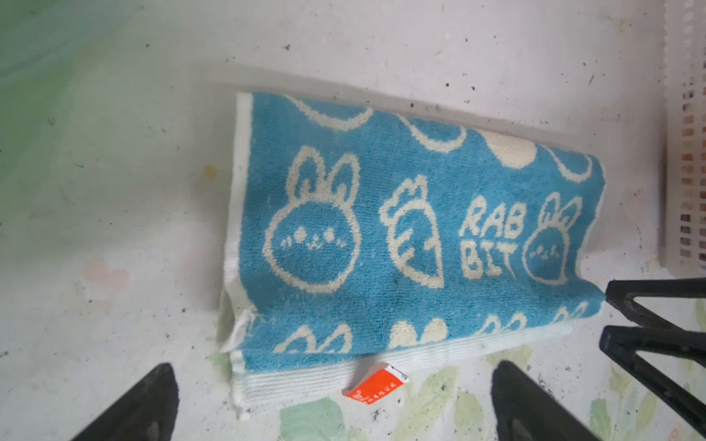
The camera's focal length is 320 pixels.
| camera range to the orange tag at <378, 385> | 17.3cm. |
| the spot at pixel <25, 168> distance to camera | 11.6cm. |
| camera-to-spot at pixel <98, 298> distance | 13.1cm. |
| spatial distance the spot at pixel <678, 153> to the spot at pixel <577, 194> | 17.3cm. |
